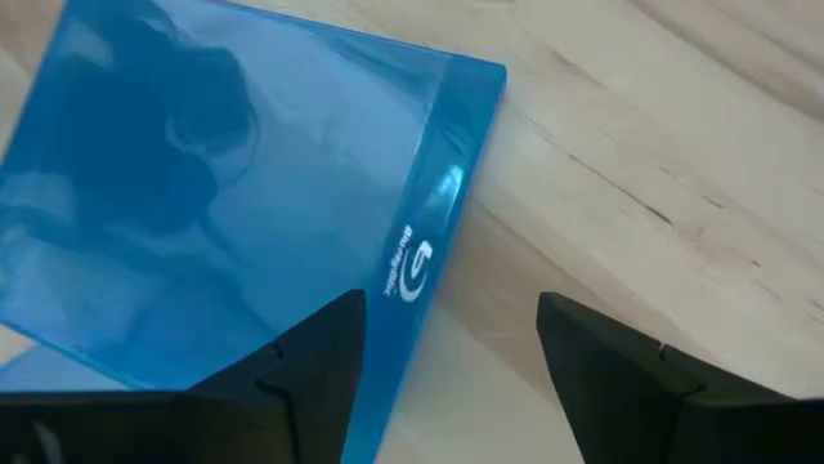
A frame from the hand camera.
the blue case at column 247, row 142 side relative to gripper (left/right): left
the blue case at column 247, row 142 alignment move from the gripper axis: left 7.1 centimetres, then up 3.4 centimetres
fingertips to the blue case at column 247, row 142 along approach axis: 5.8 centimetres
